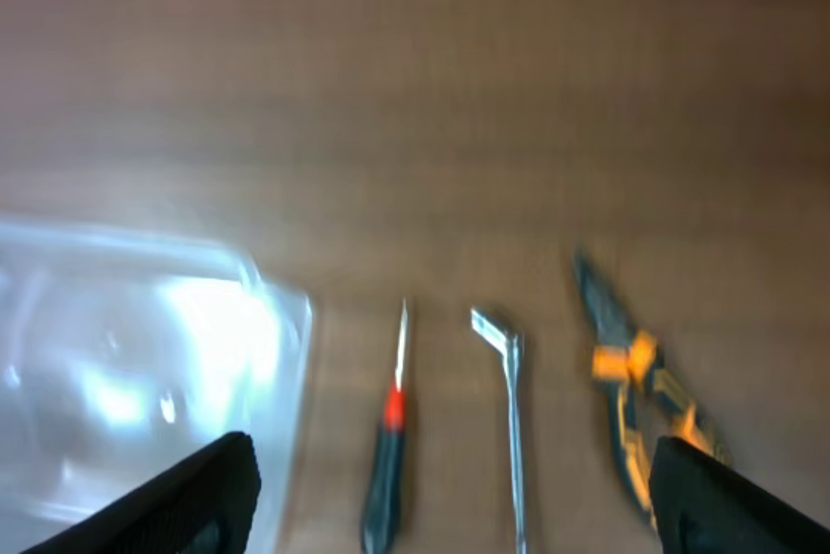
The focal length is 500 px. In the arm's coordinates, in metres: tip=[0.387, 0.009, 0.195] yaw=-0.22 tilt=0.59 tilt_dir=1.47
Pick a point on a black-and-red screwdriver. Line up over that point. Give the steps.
Black-and-red screwdriver: pixel (383, 505)
Going straight down, the gripper lands at: (484, 387)
Offset right in the image ≈ -0.057 m
Offset up in the image ≈ -0.066 m
Image right, in the arm's axes = (cos(yaw), sin(yaw)) = (cos(-0.22), sin(-0.22)) = (0.976, -0.218)
Image up, in the arm's axes = (-sin(yaw), cos(yaw)) = (0.218, 0.976)
Move = offset right × image right + offset up × image up = -0.057 × (0.976, -0.218) + (-0.066) × (0.218, 0.976) = (-0.070, -0.052) m
Goal = tip + move = (0.387, 0.009) + (-0.070, -0.052) = (0.317, -0.043) m
Length of the move = √((-0.070)² + (-0.052)²) = 0.087 m
Already lined up (within 0.02 m)? 0.087 ≥ 0.02, so no
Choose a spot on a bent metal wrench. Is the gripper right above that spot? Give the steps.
Bent metal wrench: pixel (501, 339)
Going straight down, the gripper lands at: (484, 387)
Offset right in the image ≈ 0.011 m
Offset up in the image ≈ 0.029 m
Image right, in the arm's axes = (cos(yaw), sin(yaw)) = (cos(-0.22), sin(-0.22)) = (0.976, -0.218)
Image up, in the arm's axes = (-sin(yaw), cos(yaw)) = (0.218, 0.976)
Move = offset right × image right + offset up × image up = 0.011 × (0.976, -0.218) + 0.029 × (0.218, 0.976) = (0.017, 0.026) m
Goal = tip + move = (0.387, 0.009) + (0.017, 0.026) = (0.404, 0.035) m
Length of the move = √(0.017² + 0.026²) = 0.031 m
Lined up (within 0.02 m)? 0.031 ≥ 0.02, so no
